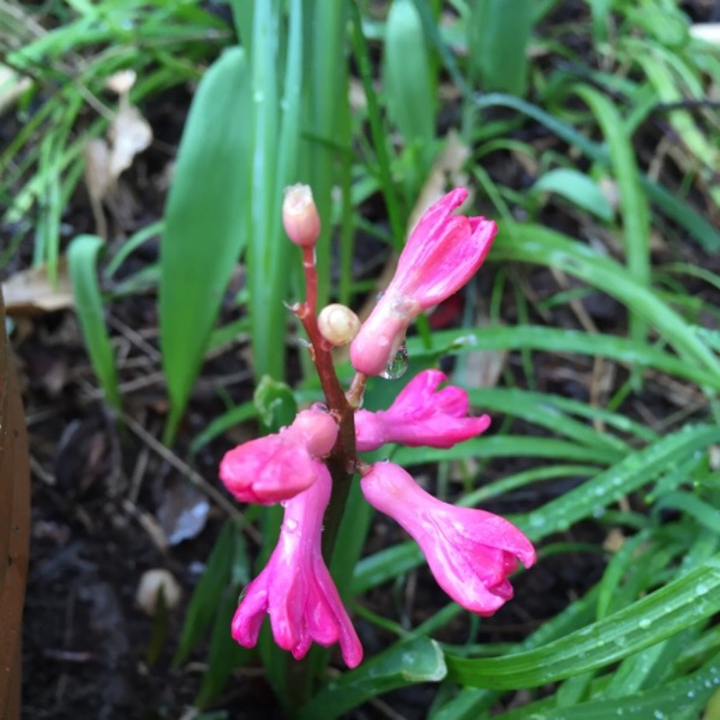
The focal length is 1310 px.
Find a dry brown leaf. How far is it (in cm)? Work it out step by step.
Pixel: (127, 137)
Edge pixels: (116, 178), (134, 105)
Size in the image = √((134 − 116)² + (178 − 105)²) = 75 px
Real size ≈ 2.3 cm
Depth = focal length × real size / size in the image = 1310 × 2.3 / 75 = 40.2 cm
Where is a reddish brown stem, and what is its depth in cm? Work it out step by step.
Pixel: (336, 407)
Edge pixels: (311, 250), (330, 558)
Size in the image = √((330 − 311)² + (558 − 250)²) = 309 px
Real size ≈ 4.5 cm
Depth = focal length × real size / size in the image = 1310 × 4.5 / 309 = 19.1 cm
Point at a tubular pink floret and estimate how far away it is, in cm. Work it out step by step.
Pixel: (299, 585)
Edge pixels: (295, 657), (319, 463)
Size in the image = √((319 − 295)² + (657 − 463)²) = 195 px
Real size ≈ 2.8 cm
Depth = focal length × real size / size in the image = 1310 × 2.8 / 195 = 18.8 cm
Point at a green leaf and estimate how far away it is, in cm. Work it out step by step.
Pixel: (202, 223)
Edge pixels: (167, 442), (229, 50)
Size in the image = √((229 − 167)² + (442 − 50)²) = 397 px
Real size ≈ 9.2 cm
Depth = focal length × real size / size in the image = 1310 × 9.2 / 397 = 30.4 cm
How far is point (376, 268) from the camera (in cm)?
40.7
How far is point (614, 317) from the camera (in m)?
0.410
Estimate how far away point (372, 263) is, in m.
0.402
